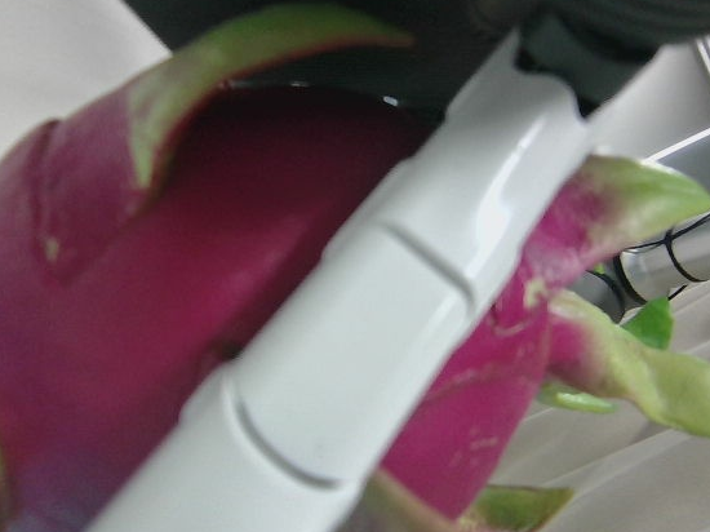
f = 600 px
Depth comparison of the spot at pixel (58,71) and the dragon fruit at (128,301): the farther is the spot at pixel (58,71).
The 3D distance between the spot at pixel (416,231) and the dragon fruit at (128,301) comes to 0.04 metres.
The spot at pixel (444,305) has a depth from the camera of 0.07 metres.
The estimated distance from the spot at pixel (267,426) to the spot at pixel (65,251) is 0.05 metres.
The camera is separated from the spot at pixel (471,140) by 0.07 metres.
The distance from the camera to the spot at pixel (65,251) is 0.09 metres.
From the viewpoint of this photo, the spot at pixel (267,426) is 0.07 metres away.
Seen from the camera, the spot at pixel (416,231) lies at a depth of 0.07 metres.
